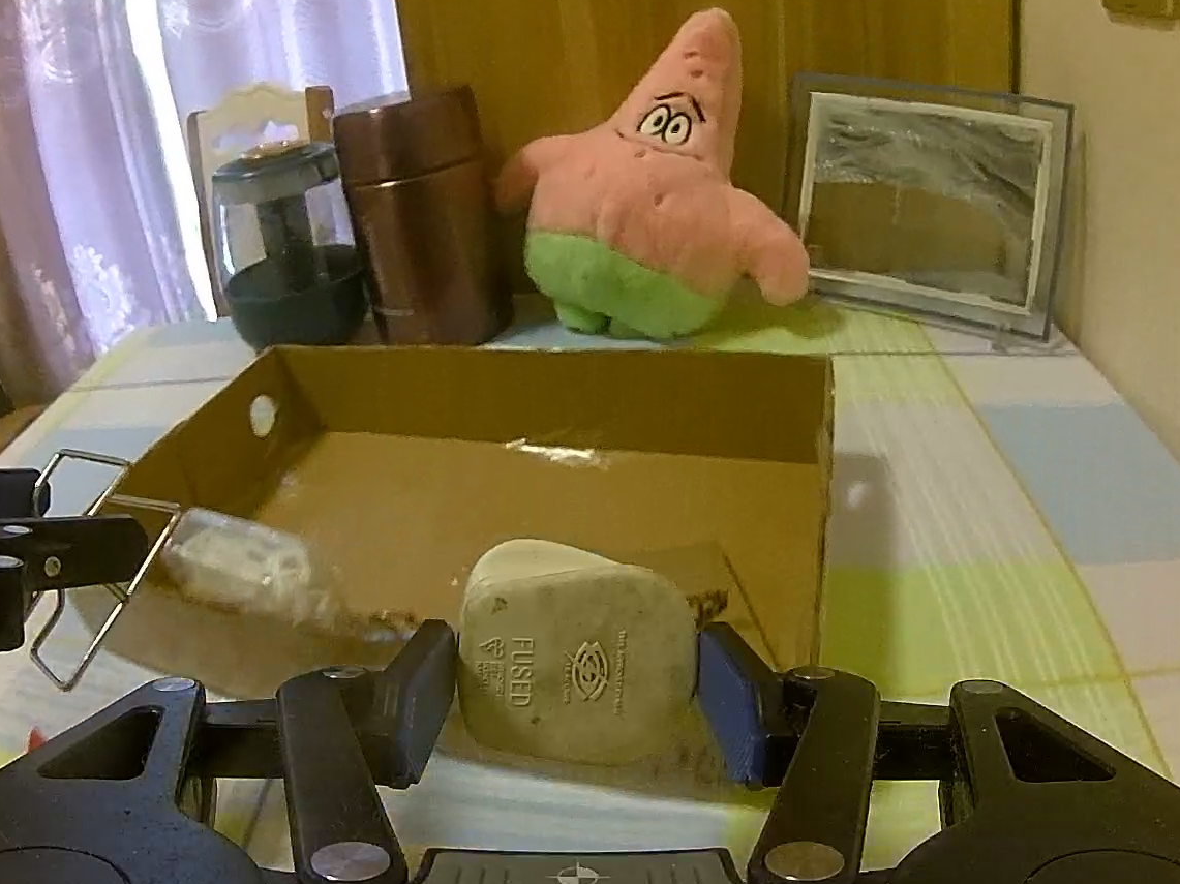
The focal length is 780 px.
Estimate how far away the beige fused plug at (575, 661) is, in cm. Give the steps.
Physical size ≈ 3.8 cm
Endpoints: (559, 760), (593, 554)
Size in the image = √((593 − 559)² + (760 − 554)²) = 209 px
Depth = focal length × physical size / size in the image = 780 × 3.8 / 209 = 14.2 cm
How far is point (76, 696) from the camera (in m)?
0.302
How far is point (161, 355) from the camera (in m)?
0.640
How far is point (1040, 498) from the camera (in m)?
0.350
